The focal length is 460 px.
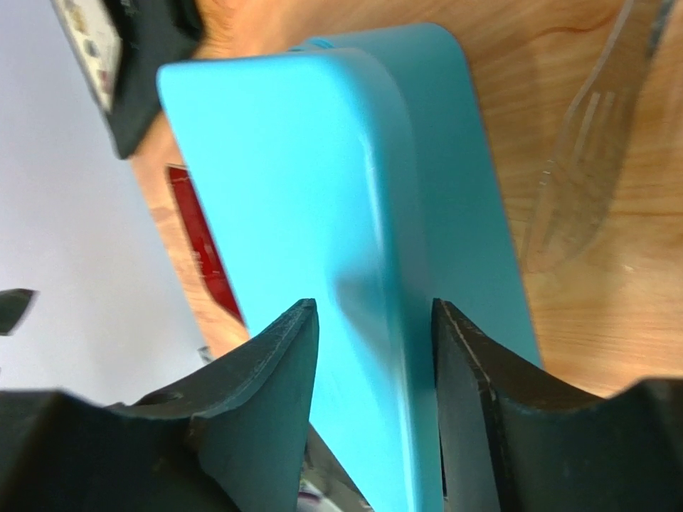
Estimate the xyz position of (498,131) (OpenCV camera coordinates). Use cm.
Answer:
(5.9, -4.7, 16.7)

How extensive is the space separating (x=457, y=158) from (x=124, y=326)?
2.561ft

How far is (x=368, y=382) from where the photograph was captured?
15.7cm

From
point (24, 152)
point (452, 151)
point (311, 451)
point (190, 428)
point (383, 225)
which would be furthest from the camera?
point (24, 152)

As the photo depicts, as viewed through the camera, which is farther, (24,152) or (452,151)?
(24,152)

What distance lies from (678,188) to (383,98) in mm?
88

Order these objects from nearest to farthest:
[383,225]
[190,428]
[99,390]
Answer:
[190,428]
[383,225]
[99,390]

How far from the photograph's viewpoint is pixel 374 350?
14.5cm

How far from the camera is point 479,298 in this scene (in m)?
0.165

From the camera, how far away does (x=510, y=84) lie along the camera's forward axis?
0.156 metres

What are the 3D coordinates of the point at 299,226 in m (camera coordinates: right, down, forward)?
(-0.014, -0.010, 0.164)

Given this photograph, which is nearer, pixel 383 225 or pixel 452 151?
pixel 383 225

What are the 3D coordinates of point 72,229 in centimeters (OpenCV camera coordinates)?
(-42.8, -4.3, 75.8)

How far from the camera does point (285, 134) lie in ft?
0.480

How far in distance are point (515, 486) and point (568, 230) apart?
0.119m

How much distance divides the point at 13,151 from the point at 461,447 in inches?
32.78

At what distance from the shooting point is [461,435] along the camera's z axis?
94 mm

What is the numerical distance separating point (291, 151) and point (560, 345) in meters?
0.131

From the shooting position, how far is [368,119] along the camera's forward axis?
4.47 inches

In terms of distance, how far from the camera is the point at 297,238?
16.9 centimetres

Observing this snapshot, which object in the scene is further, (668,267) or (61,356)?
(61,356)

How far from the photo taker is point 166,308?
2.732 ft

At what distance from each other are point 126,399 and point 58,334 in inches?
6.17
